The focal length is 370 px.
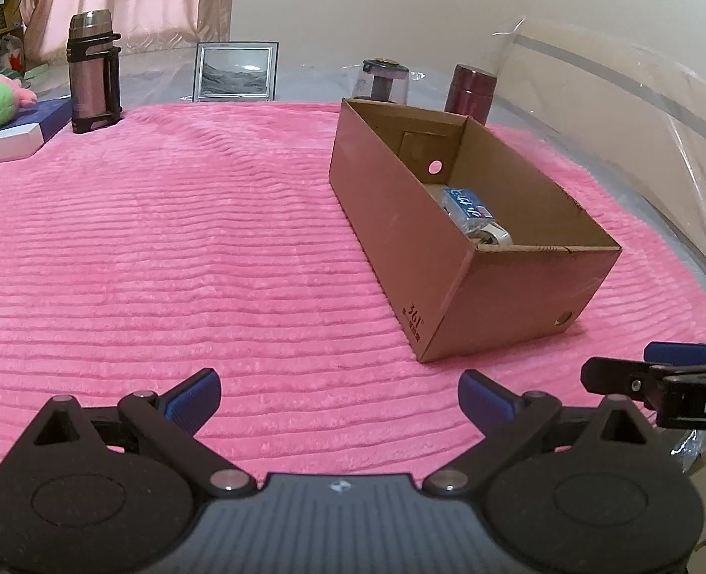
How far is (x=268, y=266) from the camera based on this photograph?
393 millimetres

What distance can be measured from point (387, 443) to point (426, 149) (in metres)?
0.439

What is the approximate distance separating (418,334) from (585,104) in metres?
1.299

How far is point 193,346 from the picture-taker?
0.979 ft

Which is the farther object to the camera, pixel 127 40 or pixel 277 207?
pixel 127 40

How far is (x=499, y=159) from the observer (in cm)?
47.5

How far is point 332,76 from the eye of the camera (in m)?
1.180

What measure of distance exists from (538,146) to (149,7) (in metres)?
2.072

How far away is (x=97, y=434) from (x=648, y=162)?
1.322 meters

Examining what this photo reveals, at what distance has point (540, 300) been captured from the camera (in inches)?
12.25

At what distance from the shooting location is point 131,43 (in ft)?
4.959

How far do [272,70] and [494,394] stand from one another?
3.150 ft

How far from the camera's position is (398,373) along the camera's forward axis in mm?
312

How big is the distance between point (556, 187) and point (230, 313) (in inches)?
15.14

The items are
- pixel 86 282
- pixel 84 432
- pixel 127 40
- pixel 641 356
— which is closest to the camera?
pixel 84 432

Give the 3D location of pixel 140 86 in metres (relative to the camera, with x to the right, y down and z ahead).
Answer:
(-0.656, -0.622, 0.903)

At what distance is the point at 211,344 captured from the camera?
0.302 m

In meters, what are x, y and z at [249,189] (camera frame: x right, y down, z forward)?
(-0.145, -0.137, 0.501)

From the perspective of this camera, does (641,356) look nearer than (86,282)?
No

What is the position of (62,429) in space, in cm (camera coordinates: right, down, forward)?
(-7.4, 3.7, 7.0)

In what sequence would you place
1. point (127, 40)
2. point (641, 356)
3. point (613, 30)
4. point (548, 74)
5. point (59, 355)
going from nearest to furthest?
point (59, 355), point (641, 356), point (613, 30), point (548, 74), point (127, 40)

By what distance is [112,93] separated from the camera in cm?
62.7

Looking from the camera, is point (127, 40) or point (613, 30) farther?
point (127, 40)
